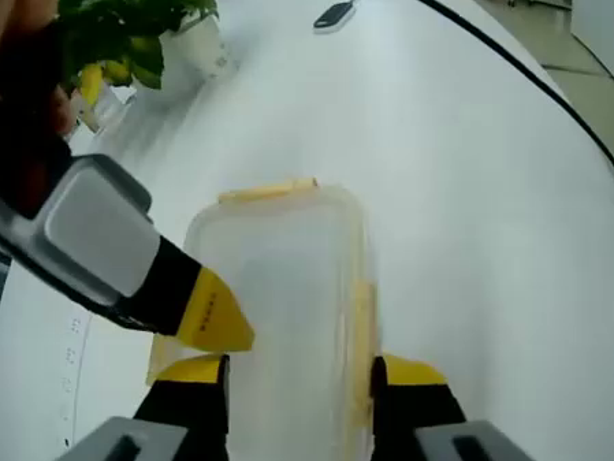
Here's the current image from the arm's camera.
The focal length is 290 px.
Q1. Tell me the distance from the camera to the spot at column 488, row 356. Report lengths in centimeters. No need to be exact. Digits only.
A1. 15

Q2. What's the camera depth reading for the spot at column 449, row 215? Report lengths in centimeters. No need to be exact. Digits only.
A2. 21

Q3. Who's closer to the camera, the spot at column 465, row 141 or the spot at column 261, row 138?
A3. spot at column 465, row 141

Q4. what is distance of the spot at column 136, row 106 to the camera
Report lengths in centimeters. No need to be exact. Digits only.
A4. 56

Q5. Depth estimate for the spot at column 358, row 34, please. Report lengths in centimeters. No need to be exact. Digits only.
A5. 39

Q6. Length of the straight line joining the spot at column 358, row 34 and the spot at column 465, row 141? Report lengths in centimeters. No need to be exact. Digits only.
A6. 29

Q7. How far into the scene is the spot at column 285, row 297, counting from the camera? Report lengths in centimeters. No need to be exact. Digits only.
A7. 20

